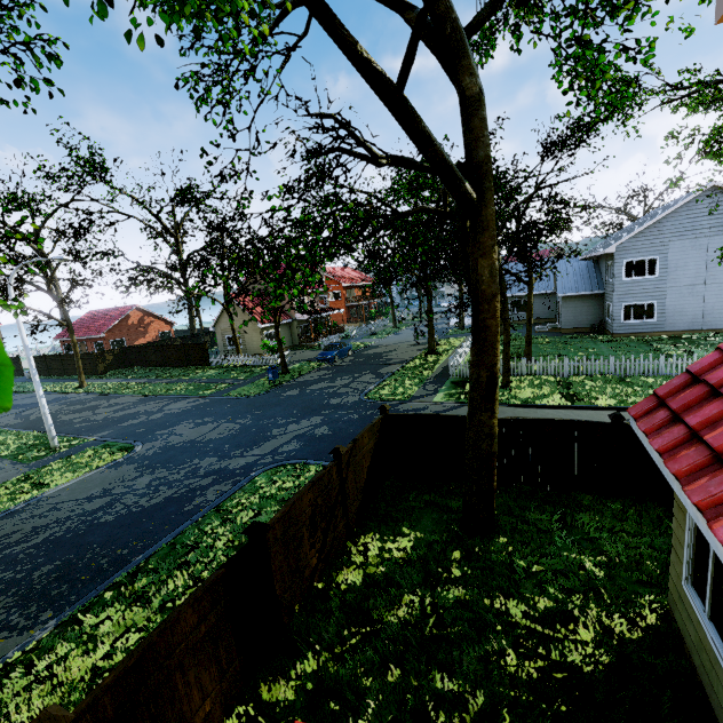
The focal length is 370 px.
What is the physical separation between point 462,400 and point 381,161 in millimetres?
12760

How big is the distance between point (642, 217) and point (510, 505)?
36.1m

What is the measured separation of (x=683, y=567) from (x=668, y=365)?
16.2m

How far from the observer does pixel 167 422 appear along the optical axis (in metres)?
19.5

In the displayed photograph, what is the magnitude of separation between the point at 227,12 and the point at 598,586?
11.3m

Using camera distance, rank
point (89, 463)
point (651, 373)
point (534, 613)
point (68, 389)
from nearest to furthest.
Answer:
point (534, 613)
point (89, 463)
point (651, 373)
point (68, 389)

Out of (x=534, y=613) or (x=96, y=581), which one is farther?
(x=96, y=581)

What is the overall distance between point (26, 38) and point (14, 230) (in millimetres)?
69578

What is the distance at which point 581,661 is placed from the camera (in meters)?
4.96

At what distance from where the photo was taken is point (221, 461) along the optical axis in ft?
45.4

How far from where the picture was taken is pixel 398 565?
23.8ft

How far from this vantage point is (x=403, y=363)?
2801 centimetres

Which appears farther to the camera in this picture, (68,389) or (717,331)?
(68,389)

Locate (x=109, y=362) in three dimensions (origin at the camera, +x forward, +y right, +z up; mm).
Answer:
(38235, -26459, -82)

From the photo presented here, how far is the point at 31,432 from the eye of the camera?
20.2 meters

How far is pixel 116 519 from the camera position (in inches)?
419

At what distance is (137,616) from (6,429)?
2253 centimetres

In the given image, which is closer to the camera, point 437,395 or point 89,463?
point 89,463

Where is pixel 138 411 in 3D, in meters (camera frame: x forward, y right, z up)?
(22.46, -13.72, -3.08)

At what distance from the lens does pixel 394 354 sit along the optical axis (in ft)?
105

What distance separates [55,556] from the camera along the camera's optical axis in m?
9.27

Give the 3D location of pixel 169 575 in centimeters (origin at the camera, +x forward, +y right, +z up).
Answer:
(811, -427, -477)

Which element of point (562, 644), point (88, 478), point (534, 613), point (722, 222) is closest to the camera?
point (562, 644)
